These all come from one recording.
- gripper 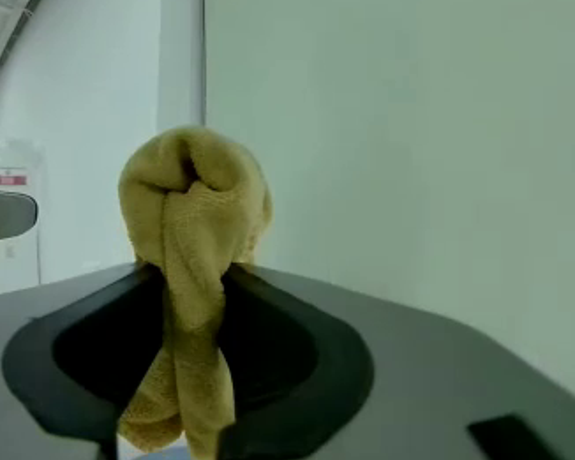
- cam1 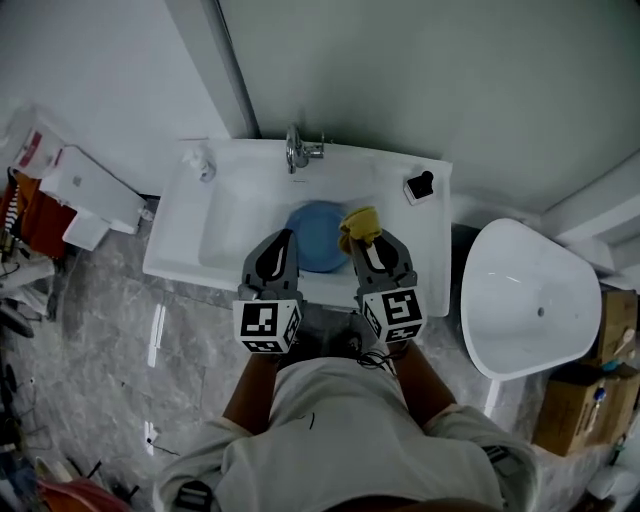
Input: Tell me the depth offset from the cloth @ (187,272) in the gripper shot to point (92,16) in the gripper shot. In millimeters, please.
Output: 556 millimetres
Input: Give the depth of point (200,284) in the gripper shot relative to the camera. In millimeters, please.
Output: 99 millimetres
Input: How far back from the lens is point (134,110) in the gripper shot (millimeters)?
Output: 604 millimetres
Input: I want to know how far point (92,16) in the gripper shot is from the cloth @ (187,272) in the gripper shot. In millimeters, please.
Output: 1266 millimetres
